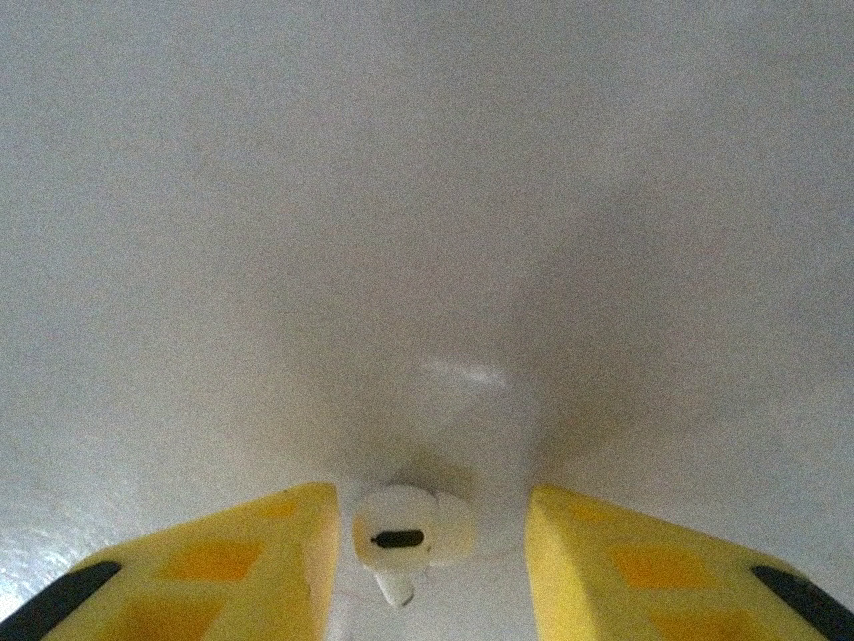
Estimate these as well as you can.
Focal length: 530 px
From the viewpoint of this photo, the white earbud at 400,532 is 9 centimetres away.
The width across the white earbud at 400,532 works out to 2 centimetres.
